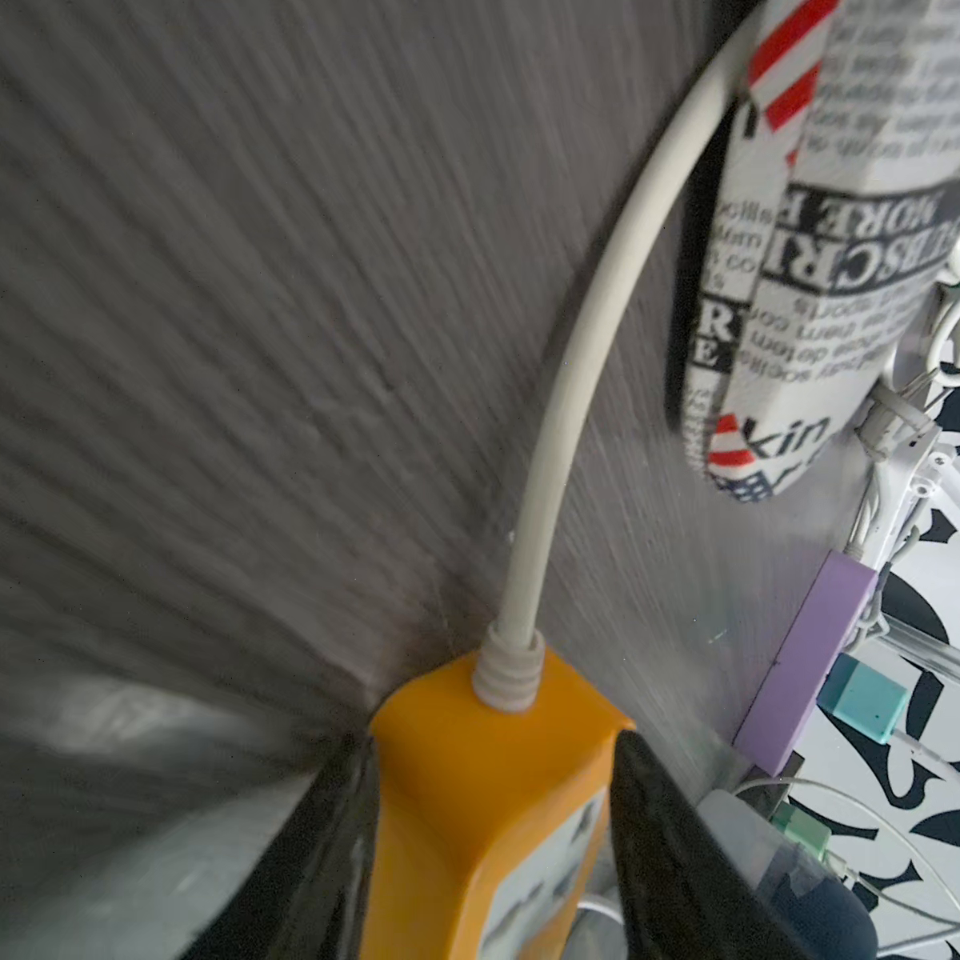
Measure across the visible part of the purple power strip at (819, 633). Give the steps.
True size ≈ 15.0 cm
Opposite edges: (754, 763), (856, 561)
Size in the image = √((856 - 754)² + (763 - 561)²) = 226 px
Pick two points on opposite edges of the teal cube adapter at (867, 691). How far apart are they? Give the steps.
True size ≈ 4.0 cm
Opposite edges: (848, 724), (879, 672)
Size in the image = √((879 - 848)² + (724 - 672)²) = 61 px
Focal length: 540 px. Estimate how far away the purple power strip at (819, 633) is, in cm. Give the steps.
Distance from the camera = focal length · true size / size in the image = 540 · 15.0 / 226 = 35.8 cm
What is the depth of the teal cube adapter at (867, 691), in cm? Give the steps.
Distance from the camera = focal length · true size / size in the image = 540 · 4.0 / 61 = 35.4 cm
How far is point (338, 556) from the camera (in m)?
0.078
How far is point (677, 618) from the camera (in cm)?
19.5
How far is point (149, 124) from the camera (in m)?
0.046
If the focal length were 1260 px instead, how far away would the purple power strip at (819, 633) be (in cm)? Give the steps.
Distance from the camera = focal length · true size / size in the image = 1260 · 15.0 / 226 = 83.6 cm
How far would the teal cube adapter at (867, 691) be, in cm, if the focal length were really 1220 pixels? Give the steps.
Distance from the camera = focal length · true size / size in the image = 1220 · 4.0 / 61 = 80.0 cm
